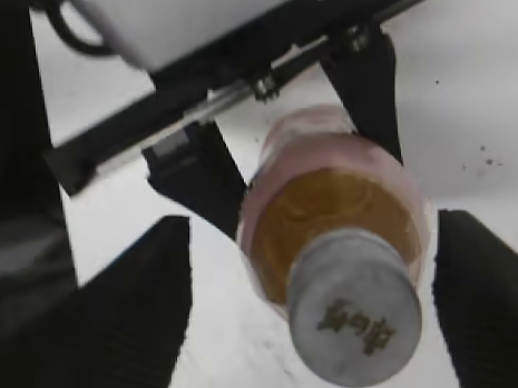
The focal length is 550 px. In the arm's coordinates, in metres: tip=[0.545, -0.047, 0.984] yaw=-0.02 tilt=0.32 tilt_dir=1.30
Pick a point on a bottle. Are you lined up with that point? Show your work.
Bottle: at (335, 200)
Going straight down, the gripper lands at: (317, 255)
Error right in the image: about 0.008 m
Error up in the image: about 0.007 m
Image right, in the arm's axes = (cos(yaw), sin(yaw)) = (cos(-0.02), sin(-0.02)) = (1.000, -0.020)
Image up, in the arm's axes = (-sin(yaw), cos(yaw)) = (0.020, 1.000)
Move = error right * image right + error up * image up = 0.008 * (1.000, -0.020) + 0.007 * (0.020, 1.000) = (0.008, 0.007) m
Goal = tip + move = (0.545, -0.047) + (0.008, 0.007) = (0.553, -0.040) m
Length of the move = sqrt(0.008^2 + 0.007^2) = 0.011 m
Lined up (within 0.02 m)? 0.011 < 0.02, so yes
